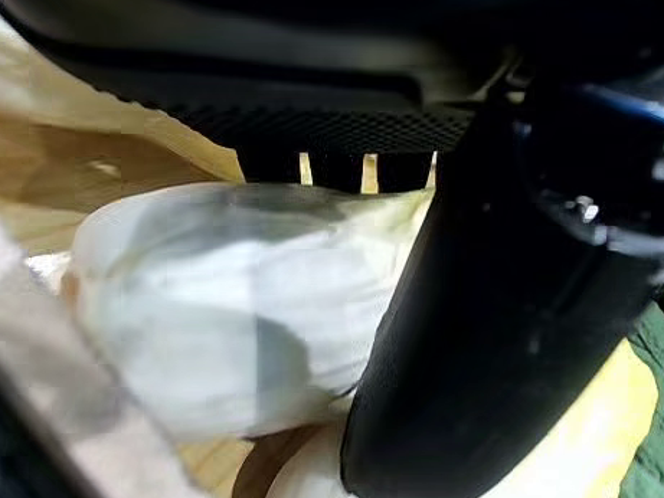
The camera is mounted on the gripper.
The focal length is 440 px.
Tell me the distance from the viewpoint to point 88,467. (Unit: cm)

Point 88,467 sits about 7.2 cm away.

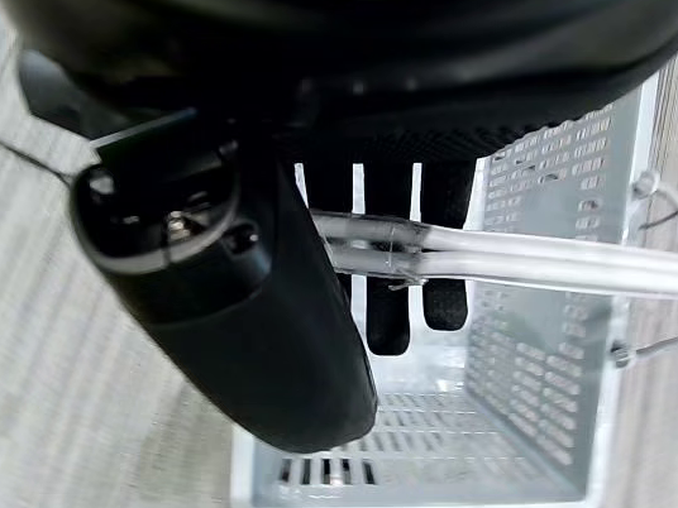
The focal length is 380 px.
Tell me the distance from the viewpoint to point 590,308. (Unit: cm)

Point 590,308 sits about 27.7 cm away.

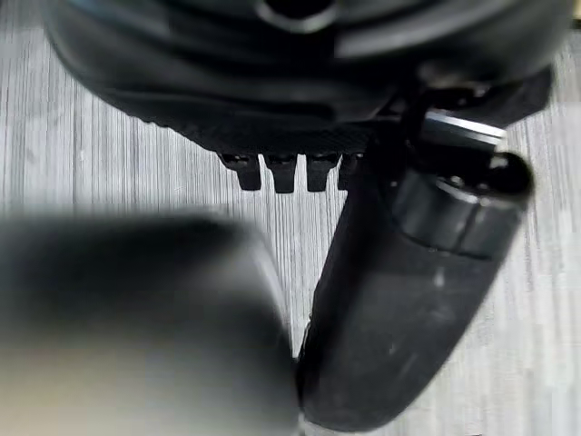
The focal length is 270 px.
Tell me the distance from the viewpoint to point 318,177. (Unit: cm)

Point 318,177 sits about 14.6 cm away.

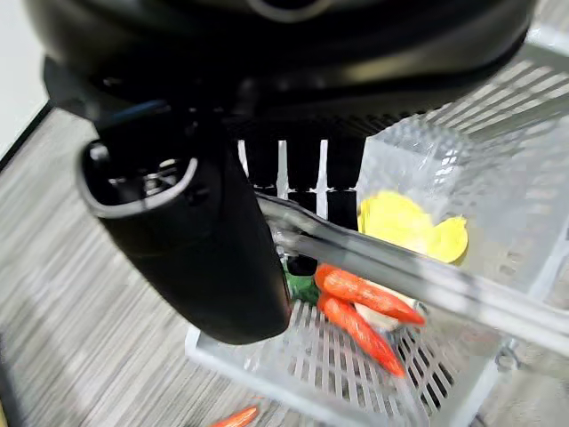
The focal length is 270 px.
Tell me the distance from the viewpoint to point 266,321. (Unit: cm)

Point 266,321 sits about 8.4 cm away.

